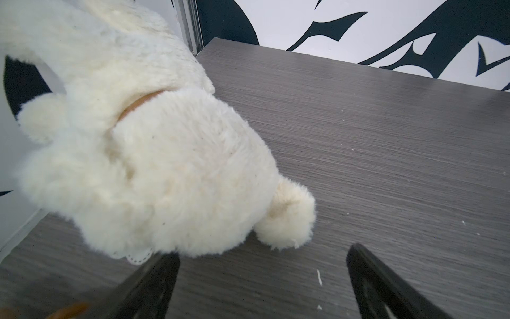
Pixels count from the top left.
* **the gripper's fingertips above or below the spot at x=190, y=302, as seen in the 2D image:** above
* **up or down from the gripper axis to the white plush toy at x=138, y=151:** up
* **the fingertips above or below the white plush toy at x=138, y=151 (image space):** below
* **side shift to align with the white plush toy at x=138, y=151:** left by 5.8 centimetres
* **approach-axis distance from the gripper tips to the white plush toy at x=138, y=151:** 1.5 centimetres
